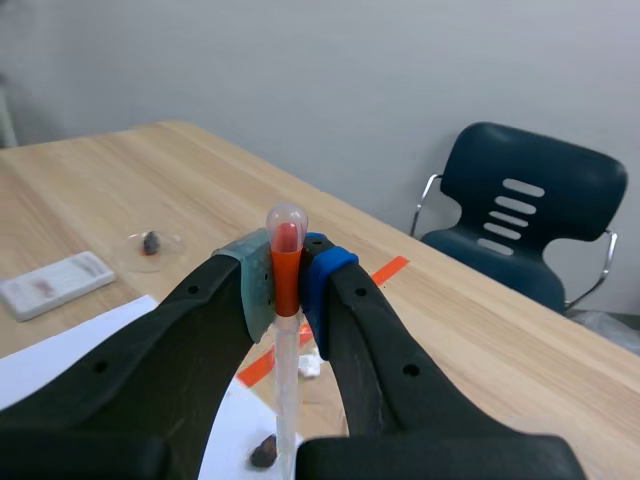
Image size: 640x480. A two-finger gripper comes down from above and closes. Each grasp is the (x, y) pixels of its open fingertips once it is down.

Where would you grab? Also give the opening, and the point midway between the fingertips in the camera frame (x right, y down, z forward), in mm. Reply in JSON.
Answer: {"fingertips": [[138, 242], [164, 248]], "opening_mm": 38, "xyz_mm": [-240, 10, 535]}

